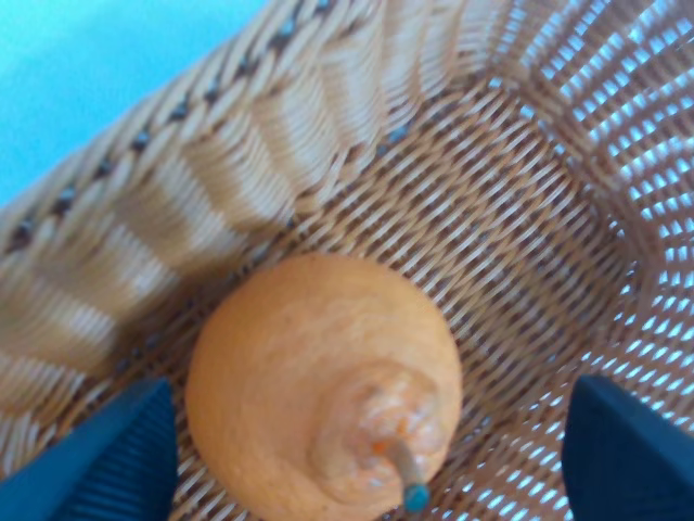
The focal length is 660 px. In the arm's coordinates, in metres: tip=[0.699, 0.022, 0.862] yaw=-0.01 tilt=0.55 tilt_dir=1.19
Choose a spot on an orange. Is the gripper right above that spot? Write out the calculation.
Orange: pixel (323, 382)
Where the gripper would land: (337, 406)
Offset right in the image ≈ -0.002 m
Offset up in the image ≈ 0.005 m
Image right, in the arm's axes = (cos(yaw), sin(yaw)) = (cos(-0.01), sin(-0.01)) = (1.000, -0.010)
Image up, in the arm's axes = (-sin(yaw), cos(yaw)) = (0.010, 1.000)
Move = offset right * image right + offset up * image up = -0.002 * (1.000, -0.010) + 0.005 * (0.010, 1.000) = (-0.002, 0.005) m
New position = tip + move = (0.699, 0.022) + (-0.002, 0.005) = (0.697, 0.027) m
Length of the move = sqrt((-0.002)^2 + 0.005^2) = 0.005 m
Lined up (within 0.02 m)? 0.005 < 0.02, so yes
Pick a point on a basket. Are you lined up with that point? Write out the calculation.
Basket: pixel (326, 121)
Where the gripper would land: (337, 406)
Offset right in the image ≈ 0.003 m
Offset up in the image ≈ 0.080 m
Image right, in the arm's axes = (cos(yaw), sin(yaw)) = (cos(-0.01), sin(-0.01)) = (1.000, -0.010)
Image up, in the arm's axes = (-sin(yaw), cos(yaw)) = (0.010, 1.000)
Move = offset right * image right + offset up * image up = 0.003 * (1.000, -0.010) + 0.080 * (0.010, 1.000) = (0.004, 0.080) m
New position = tip + move = (0.699, 0.022) + (0.004, 0.080) = (0.703, 0.102) m
Length of the move = sqrt(0.004^2 + 0.080^2) = 0.080 m
Lined up (within 0.02 m)? 0.080 >= 0.02, so no
